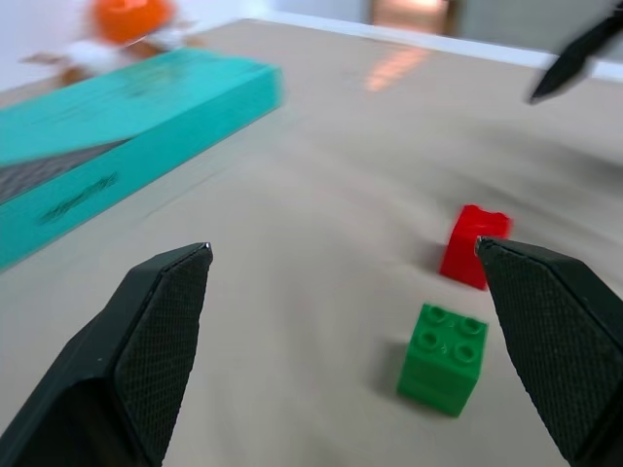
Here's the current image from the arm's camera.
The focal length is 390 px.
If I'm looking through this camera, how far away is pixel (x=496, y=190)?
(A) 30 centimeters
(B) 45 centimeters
(A)
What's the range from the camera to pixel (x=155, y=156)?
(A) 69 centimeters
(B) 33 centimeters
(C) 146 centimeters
(B)
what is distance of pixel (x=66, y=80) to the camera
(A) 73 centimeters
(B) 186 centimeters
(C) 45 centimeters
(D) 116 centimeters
(C)
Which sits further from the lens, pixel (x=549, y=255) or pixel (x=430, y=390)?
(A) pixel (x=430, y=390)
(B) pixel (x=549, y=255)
(A)
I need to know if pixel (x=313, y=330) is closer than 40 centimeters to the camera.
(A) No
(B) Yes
(B)
